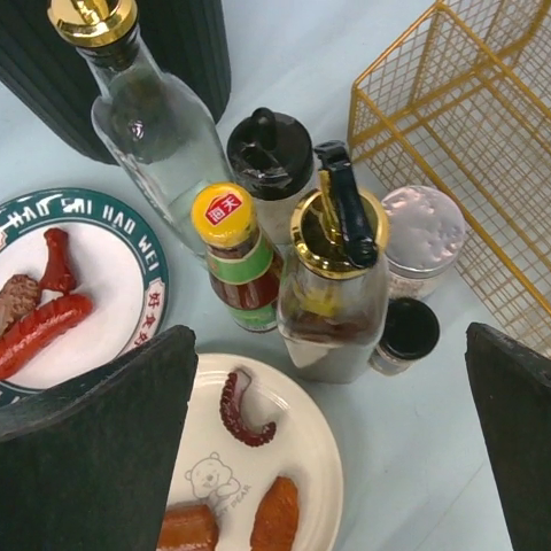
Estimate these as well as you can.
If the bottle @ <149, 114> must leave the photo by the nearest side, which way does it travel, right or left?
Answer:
left
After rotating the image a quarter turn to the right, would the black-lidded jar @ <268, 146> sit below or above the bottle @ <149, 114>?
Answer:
below
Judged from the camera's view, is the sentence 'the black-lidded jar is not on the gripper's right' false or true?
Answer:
true
